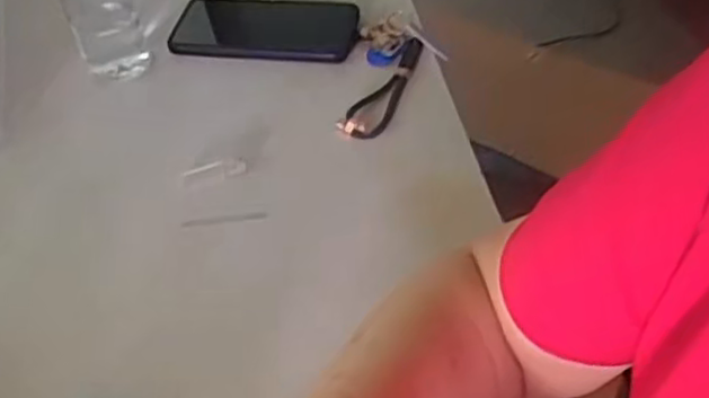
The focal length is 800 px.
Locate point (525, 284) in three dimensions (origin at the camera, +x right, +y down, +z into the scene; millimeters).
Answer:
(81, 41, 374)

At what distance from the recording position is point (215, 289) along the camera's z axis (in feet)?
1.968

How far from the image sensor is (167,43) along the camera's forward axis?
748mm

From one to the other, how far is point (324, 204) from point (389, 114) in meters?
0.108

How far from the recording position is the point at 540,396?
0.442 meters

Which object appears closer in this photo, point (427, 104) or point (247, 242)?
point (247, 242)

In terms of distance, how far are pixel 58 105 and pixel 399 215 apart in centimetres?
33.1

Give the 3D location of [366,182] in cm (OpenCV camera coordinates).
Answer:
(1.0, -1.3, 61.3)

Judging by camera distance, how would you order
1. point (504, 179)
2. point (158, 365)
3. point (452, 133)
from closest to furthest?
1. point (158, 365)
2. point (452, 133)
3. point (504, 179)

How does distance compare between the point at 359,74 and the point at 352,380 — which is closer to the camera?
the point at 352,380

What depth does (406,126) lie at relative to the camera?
2.151ft

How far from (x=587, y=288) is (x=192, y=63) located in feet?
1.613

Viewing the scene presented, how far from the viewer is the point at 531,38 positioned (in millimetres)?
1968

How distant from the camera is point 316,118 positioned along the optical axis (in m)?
0.691

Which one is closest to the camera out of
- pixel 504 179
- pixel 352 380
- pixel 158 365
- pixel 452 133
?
pixel 352 380

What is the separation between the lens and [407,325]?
1.239 feet

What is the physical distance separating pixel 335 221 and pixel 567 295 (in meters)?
0.274

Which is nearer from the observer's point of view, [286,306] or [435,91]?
[286,306]

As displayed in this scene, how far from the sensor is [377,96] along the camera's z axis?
0.679 m

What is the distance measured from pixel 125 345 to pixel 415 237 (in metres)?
0.228

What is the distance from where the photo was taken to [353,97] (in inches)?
27.49

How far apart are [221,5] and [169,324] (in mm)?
351

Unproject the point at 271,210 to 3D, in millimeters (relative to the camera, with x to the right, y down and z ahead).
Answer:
(-63, 9, 604)
